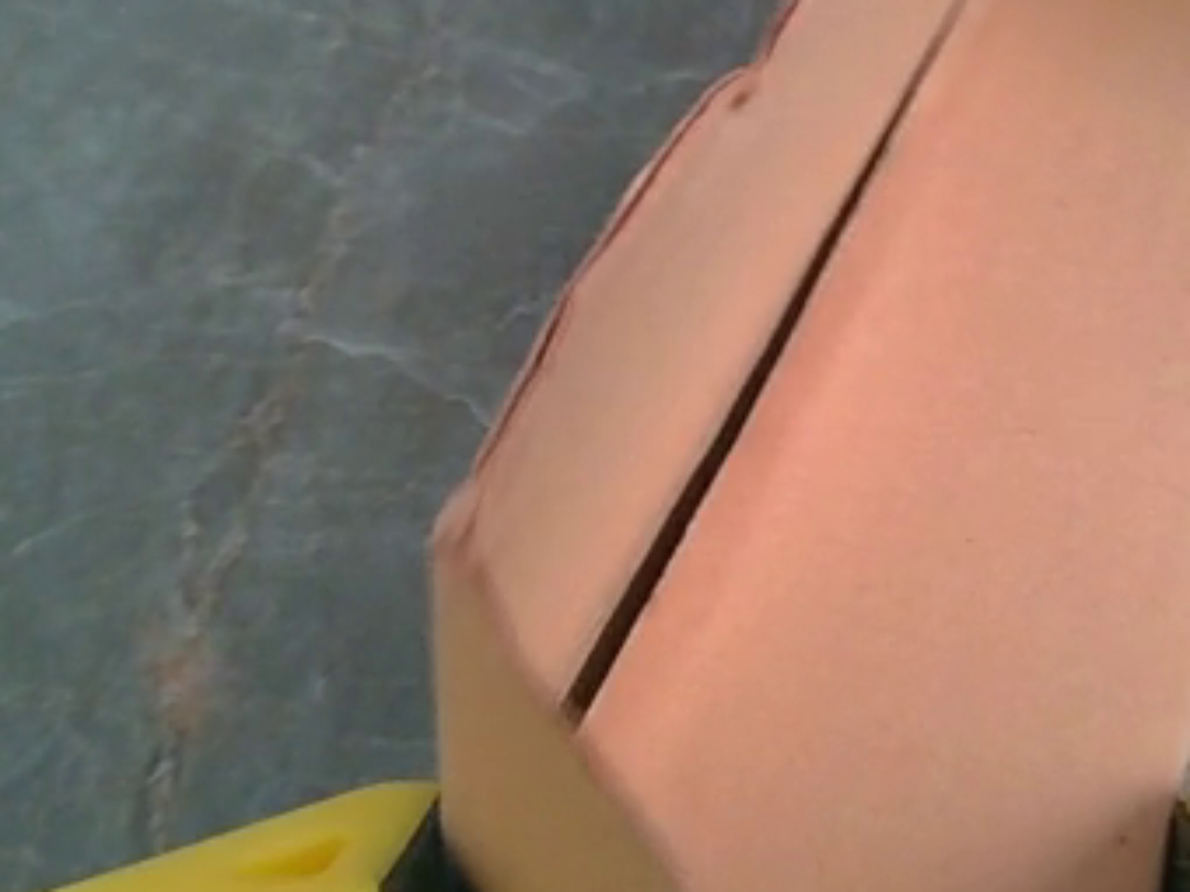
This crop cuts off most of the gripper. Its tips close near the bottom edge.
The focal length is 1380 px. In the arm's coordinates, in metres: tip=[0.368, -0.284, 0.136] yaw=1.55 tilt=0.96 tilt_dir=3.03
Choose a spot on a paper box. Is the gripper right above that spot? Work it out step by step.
Paper box: at (831, 554)
Where the gripper would land: (812, 855)
Error right in the picture ≈ 0.001 m
Error up in the picture ≈ 0.017 m
Picture right, in the arm's axes = (cos(yaw), sin(yaw)) = (cos(1.55), sin(1.55)) = (0.021, 1.000)
Picture up, in the arm's axes = (-sin(yaw), cos(yaw)) = (-1.000, 0.021)
Move = error right × picture right + error up × picture up = 0.001 × (0.021, 1.000) + 0.017 × (-1.000, 0.021) = (-0.017, 0.001) m
Target = tip + move = (0.368, -0.284) + (-0.017, 0.001) = (0.351, -0.283) m
Distance to move = √((-0.017)² + 0.001²) = 0.017 m
Lined up (within 0.02 m)? 0.017 < 0.02, so yes
